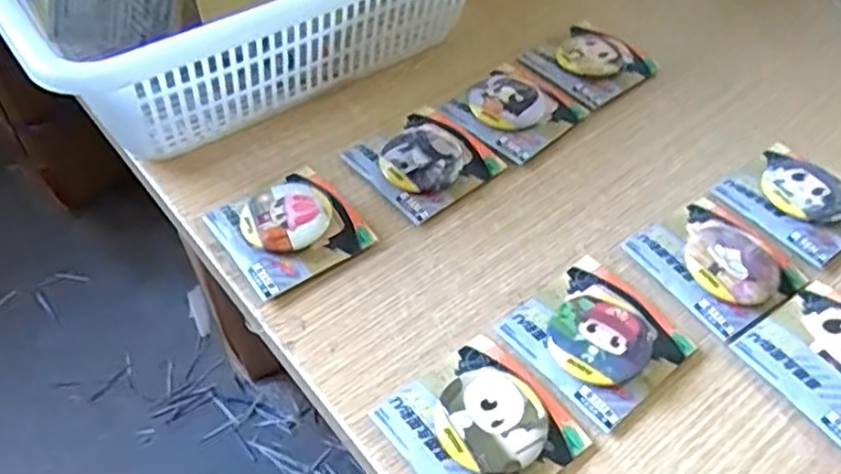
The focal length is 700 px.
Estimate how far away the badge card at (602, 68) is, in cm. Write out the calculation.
Opposite edges: (519, 58), (656, 69)
Actual span: about 11.0 cm
Span in the image = sqrt((656 - 519)^2 + (69 - 58)^2) = 137 px
Depth = focal length * actual span / span in the image = 700 * 11.0 / 137 = 56.2 cm
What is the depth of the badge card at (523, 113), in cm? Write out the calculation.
Opposite edges: (440, 108), (587, 113)
Actual span: about 10.9 cm
Span in the image = sqrt((587 - 440)^2 + (113 - 108)^2) = 147 px
Depth = focal length * actual span / span in the image = 700 * 10.9 / 147 = 51.9 cm
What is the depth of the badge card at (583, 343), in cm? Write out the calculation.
Opposite edges: (542, 291), (651, 392)
Actual span: about 8.4 cm
Span in the image = sqrt((651 - 542)^2 + (392 - 291)^2) = 149 px
Depth = focal length * actual span / span in the image = 700 * 8.4 / 149 = 39.5 cm
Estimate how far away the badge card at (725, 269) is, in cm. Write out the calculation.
Opposite edges: (620, 244), (807, 281)
Actual span: about 11.8 cm
Span in the image = sqrt((807 - 620)^2 + (281 - 244)^2) = 191 px
Depth = focal length * actual span / span in the image = 700 * 11.8 / 191 = 43.2 cm
